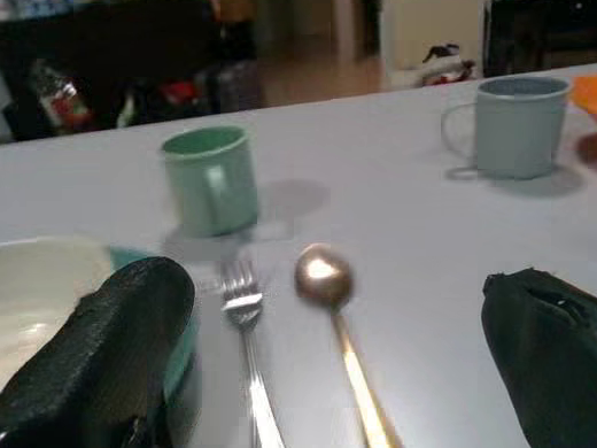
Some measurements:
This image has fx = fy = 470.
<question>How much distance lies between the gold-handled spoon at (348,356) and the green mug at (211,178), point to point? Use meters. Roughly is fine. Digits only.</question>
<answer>0.19</answer>
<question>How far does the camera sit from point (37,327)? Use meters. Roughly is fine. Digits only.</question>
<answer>0.27</answer>
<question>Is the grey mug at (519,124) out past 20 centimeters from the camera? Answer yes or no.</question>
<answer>Yes</answer>
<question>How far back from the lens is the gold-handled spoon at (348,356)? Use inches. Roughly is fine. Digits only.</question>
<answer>11</answer>
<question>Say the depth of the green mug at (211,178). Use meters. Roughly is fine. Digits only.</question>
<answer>0.38</answer>
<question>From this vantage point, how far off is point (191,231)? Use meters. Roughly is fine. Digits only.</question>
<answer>0.42</answer>
